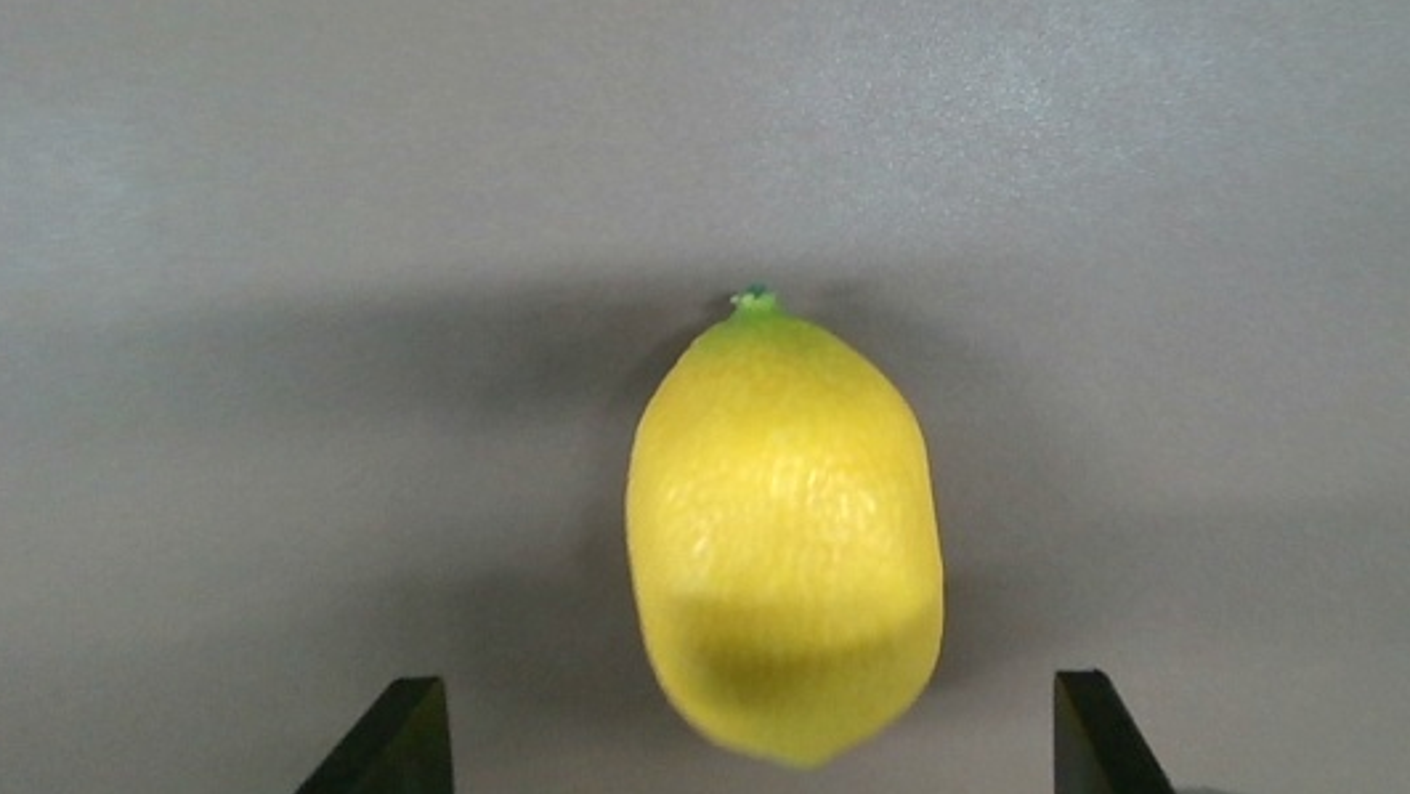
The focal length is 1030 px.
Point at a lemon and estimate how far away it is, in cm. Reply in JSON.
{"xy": [782, 537], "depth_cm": 16.9}
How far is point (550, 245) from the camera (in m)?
0.220
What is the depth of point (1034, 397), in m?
0.223
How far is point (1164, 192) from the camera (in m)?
0.217
